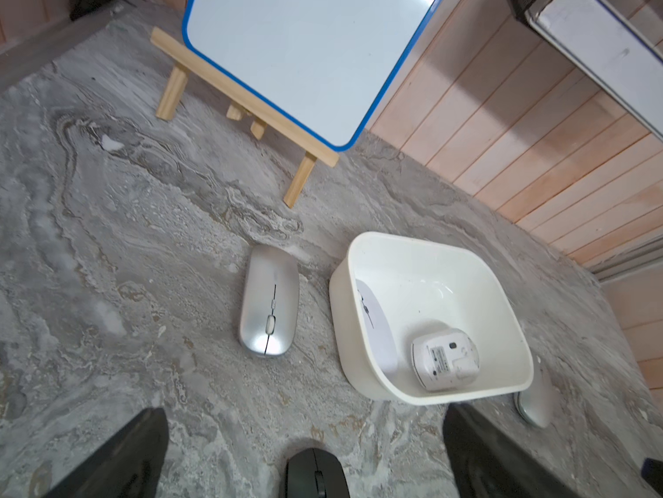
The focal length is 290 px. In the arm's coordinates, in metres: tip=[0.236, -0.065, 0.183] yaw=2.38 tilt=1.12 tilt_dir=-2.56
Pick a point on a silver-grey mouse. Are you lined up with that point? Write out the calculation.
Silver-grey mouse: at (271, 290)
Going straight down, the gripper lands at: (208, 442)
Gap right in the image: about 0.032 m
Gap up in the image: about 0.116 m
Image right, in the arm's axes = (cos(yaw), sin(yaw)) = (cos(2.38), sin(2.38)) = (-0.724, 0.690)
Image up, in the arm's axes = (-sin(yaw), cos(yaw)) = (-0.690, -0.724)
Move = gap right * image right + gap up * image up = 0.032 * (-0.724, 0.690) + 0.116 * (-0.690, -0.724) = (-0.103, -0.062) m
New position = tip + move = (0.236, -0.065) + (-0.103, -0.062) = (0.133, -0.127) m
Distance to move = sqrt((-0.103)^2 + (-0.062)^2) = 0.120 m
Lined up (within 0.02 m)? 0.120 >= 0.02, so no
